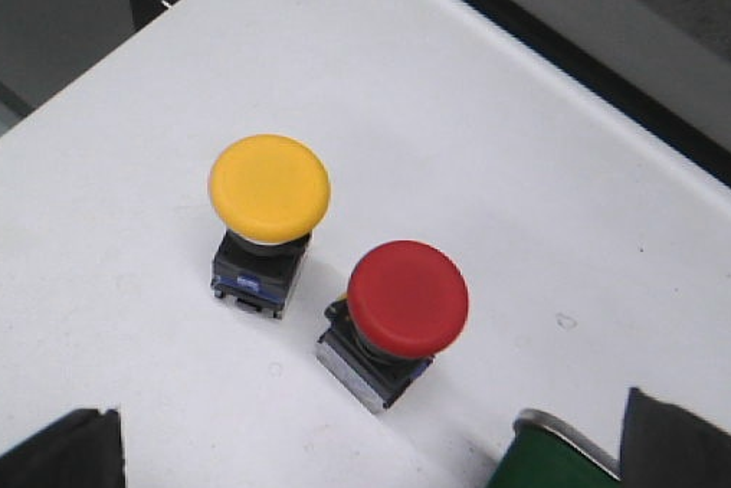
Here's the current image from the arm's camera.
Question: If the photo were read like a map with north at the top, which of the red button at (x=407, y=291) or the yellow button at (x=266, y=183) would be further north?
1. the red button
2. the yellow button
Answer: 2.

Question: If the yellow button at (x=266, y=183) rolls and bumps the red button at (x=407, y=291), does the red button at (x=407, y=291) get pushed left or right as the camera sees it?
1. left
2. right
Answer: 2.

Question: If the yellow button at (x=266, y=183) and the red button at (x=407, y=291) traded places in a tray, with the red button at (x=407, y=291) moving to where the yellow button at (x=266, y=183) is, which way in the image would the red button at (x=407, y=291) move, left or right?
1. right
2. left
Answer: 2.

